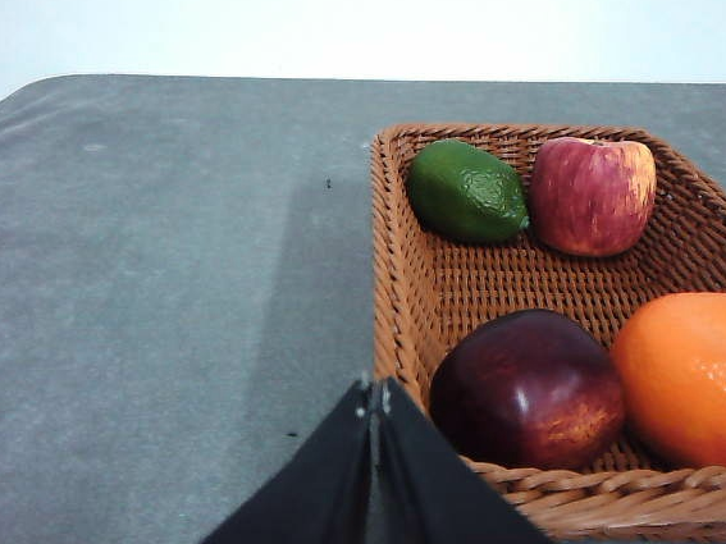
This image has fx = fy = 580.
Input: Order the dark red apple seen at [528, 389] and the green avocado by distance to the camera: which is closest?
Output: the dark red apple
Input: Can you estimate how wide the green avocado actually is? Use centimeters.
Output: approximately 5.6 centimetres
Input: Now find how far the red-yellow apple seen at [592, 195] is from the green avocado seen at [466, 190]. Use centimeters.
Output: approximately 7.0 centimetres
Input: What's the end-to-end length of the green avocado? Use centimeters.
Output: approximately 8.0 centimetres
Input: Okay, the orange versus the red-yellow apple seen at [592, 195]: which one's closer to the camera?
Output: the orange
